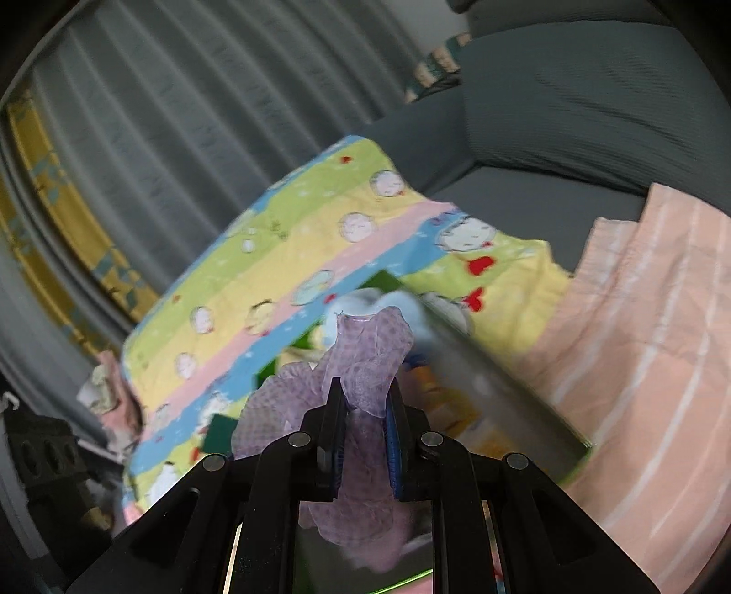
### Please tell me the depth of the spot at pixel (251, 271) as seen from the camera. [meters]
About 0.641 m.

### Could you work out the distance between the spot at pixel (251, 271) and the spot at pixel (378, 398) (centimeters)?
62.2 cm or so.

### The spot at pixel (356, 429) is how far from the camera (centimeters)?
The camera is 10.1 cm from the spot at pixel (356, 429).

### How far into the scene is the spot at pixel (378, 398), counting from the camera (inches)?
Looks like 3.9 in.

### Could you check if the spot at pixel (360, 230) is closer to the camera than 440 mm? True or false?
False

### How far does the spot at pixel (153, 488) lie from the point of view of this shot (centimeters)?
39.2 cm from the camera.

